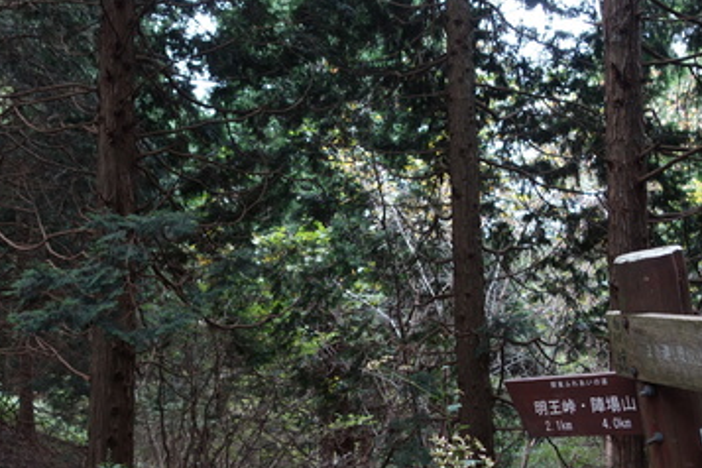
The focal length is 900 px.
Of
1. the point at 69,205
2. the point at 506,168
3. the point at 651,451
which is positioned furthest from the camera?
the point at 69,205

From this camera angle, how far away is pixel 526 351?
39.9 feet

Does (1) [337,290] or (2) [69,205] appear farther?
(2) [69,205]

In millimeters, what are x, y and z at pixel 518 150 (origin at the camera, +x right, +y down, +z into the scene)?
(2141, -1061, 11795)

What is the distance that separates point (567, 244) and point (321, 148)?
10.6 feet

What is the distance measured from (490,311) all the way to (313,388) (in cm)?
274

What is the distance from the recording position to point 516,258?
11.9 m

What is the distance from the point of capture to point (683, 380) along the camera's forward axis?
3.06 meters

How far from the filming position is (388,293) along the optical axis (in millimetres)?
12435

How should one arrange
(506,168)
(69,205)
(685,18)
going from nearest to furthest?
1. (685,18)
2. (506,168)
3. (69,205)

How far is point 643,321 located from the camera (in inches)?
130

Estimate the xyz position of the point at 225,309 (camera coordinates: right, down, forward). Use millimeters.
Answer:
(-1660, 1003, 11818)

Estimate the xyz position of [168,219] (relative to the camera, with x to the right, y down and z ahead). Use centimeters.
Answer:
(-189, -15, 929)

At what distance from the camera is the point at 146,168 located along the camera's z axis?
11.9m

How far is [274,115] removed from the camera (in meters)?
11.5

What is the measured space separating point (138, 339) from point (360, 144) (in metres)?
3.80

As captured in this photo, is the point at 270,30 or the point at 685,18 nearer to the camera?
the point at 685,18

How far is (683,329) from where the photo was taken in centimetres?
305

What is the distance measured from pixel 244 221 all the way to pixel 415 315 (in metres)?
3.00

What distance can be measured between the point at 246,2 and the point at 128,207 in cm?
280

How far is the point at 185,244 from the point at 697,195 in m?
6.71

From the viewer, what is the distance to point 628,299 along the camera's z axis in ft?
11.3

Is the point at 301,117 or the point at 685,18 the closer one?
the point at 685,18
